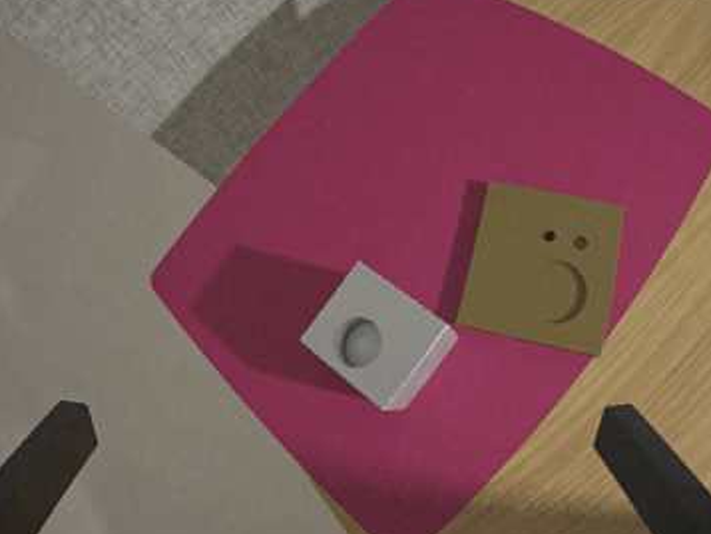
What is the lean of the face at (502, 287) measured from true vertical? 90°
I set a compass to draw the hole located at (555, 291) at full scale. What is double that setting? 4 cm
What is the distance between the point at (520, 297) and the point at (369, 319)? 10 cm
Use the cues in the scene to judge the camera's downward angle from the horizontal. 66°
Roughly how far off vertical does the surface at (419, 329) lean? 90°
